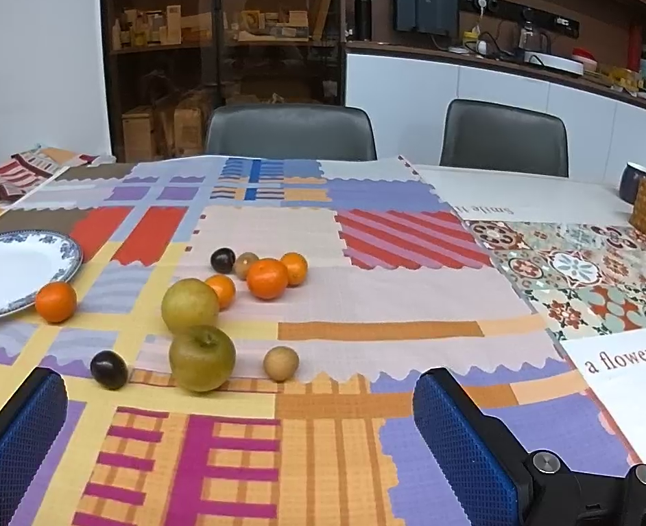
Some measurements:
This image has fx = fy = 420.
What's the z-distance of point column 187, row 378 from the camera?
0.272 m
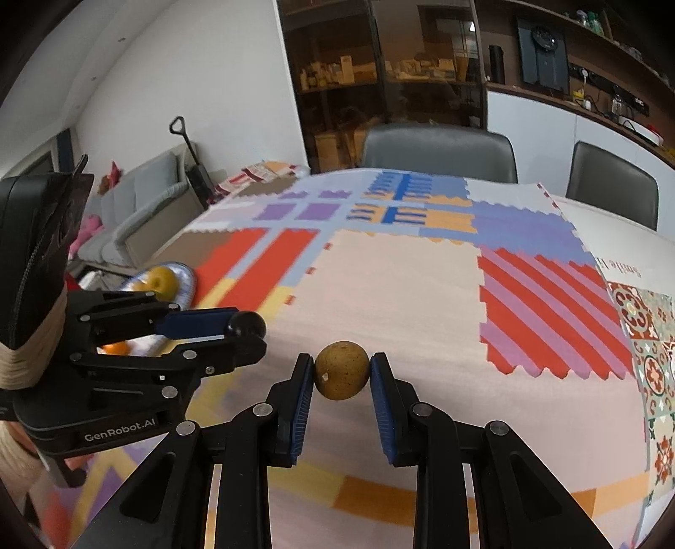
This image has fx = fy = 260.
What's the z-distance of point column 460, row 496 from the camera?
0.041 m
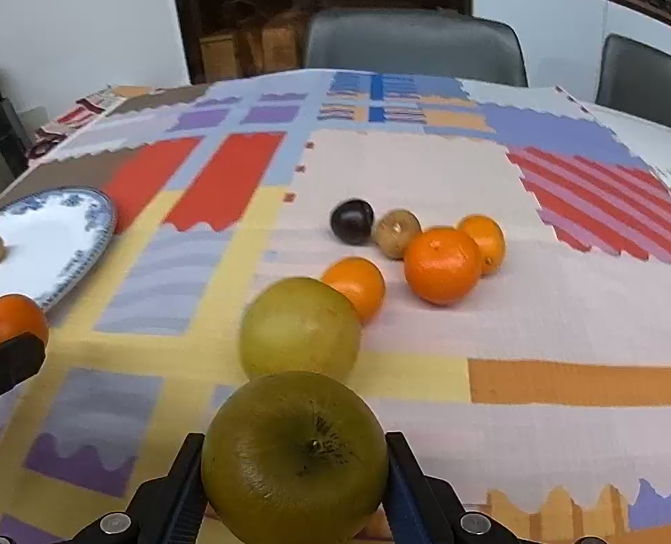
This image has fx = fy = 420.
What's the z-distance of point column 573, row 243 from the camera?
0.261 m
